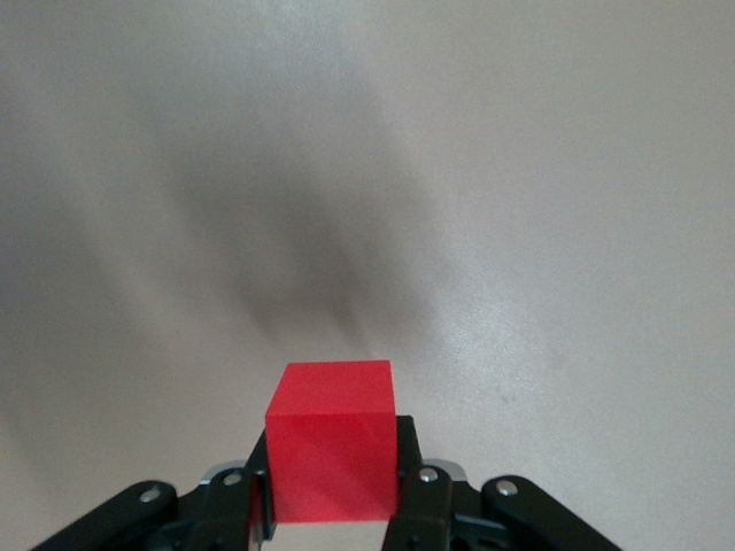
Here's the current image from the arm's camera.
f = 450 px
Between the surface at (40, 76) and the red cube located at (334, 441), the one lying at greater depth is the surface at (40, 76).
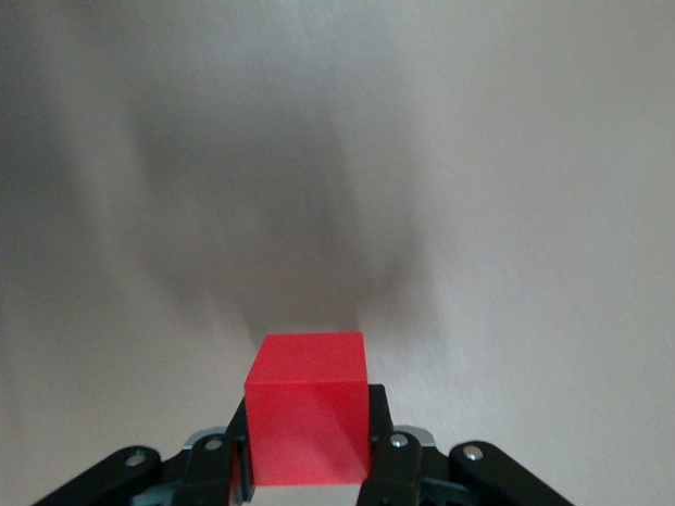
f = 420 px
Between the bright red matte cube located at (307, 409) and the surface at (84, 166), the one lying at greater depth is the surface at (84, 166).
